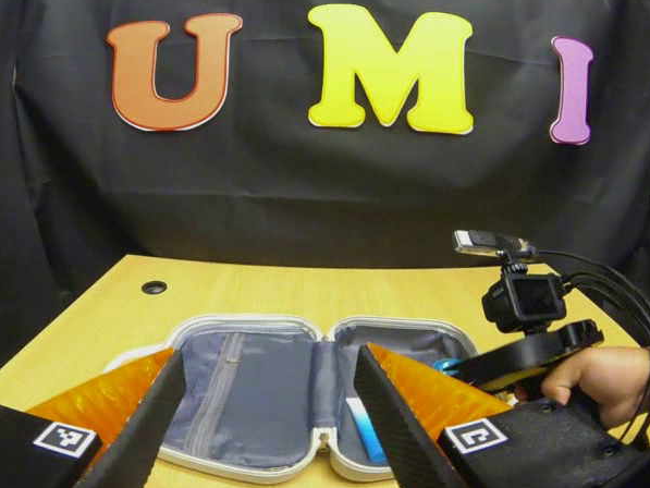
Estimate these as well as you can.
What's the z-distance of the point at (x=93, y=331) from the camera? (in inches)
17.5in
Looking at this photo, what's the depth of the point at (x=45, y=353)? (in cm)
36.7cm
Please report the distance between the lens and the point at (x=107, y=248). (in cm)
72.9cm
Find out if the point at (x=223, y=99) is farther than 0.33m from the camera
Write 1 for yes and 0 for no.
1
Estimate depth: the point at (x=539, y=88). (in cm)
57.9cm
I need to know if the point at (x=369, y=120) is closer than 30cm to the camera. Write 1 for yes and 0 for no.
0
